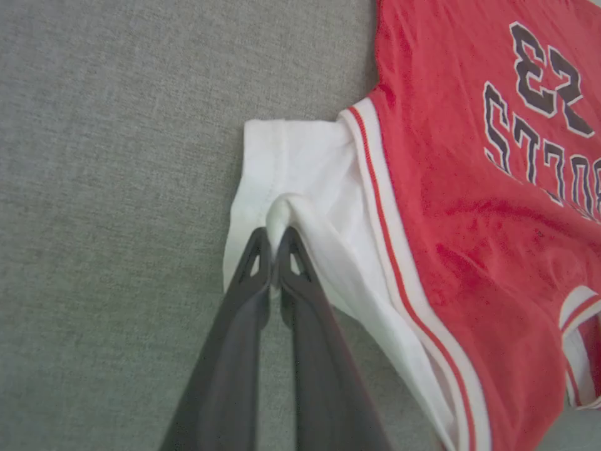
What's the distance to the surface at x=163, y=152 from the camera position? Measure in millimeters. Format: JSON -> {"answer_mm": 122}
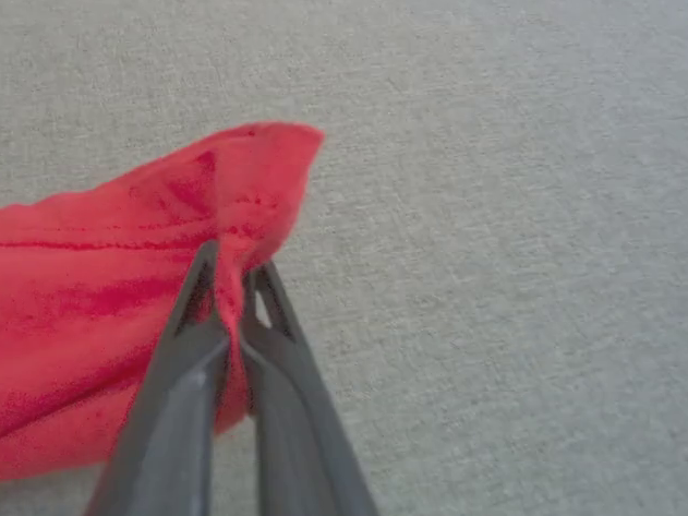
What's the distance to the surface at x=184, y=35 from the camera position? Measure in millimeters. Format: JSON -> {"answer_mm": 225}
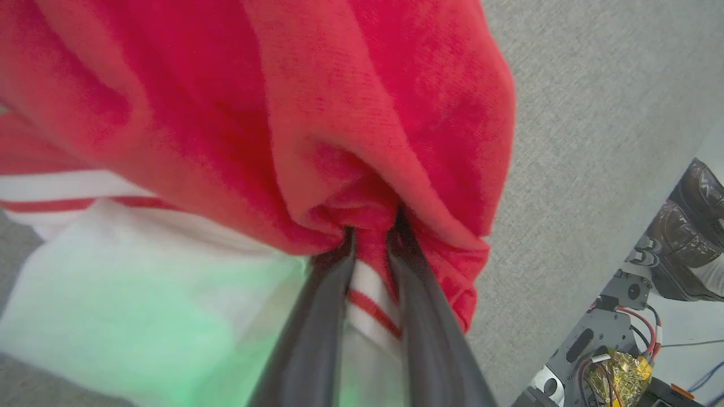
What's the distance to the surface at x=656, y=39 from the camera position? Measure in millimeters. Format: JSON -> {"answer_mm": 154}
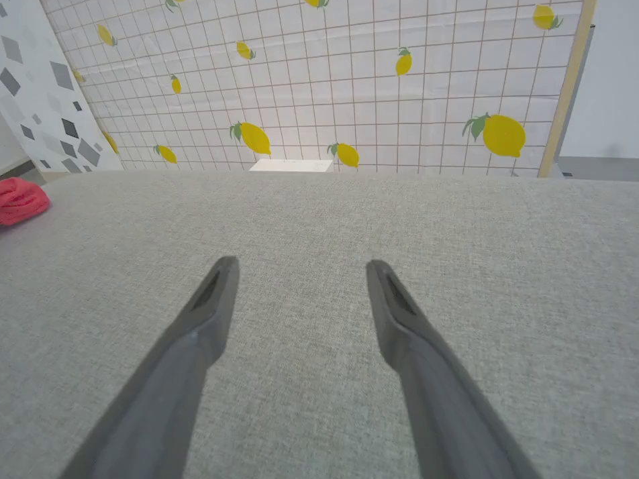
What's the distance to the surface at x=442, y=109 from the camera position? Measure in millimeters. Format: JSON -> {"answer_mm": 729}
